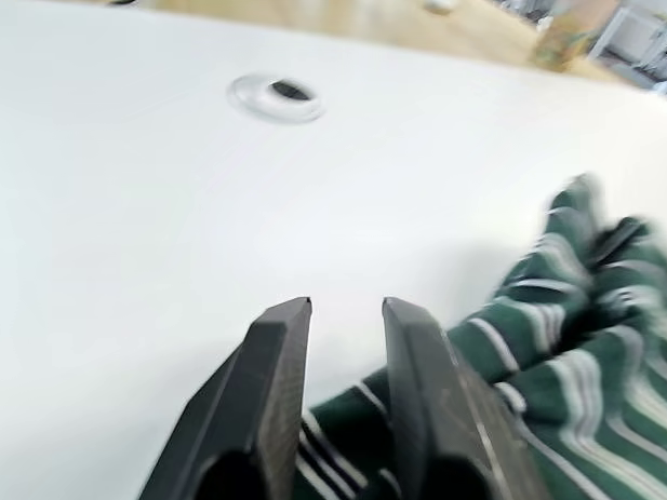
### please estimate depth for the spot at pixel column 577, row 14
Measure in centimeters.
46.0 cm.

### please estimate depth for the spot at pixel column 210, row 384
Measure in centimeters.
6.1 cm.

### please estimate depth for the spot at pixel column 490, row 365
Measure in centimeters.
10.4 cm.

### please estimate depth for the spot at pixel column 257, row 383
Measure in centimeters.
6.0 cm.

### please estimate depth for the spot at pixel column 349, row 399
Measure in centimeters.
9.2 cm.

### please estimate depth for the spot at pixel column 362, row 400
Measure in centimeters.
9.1 cm.

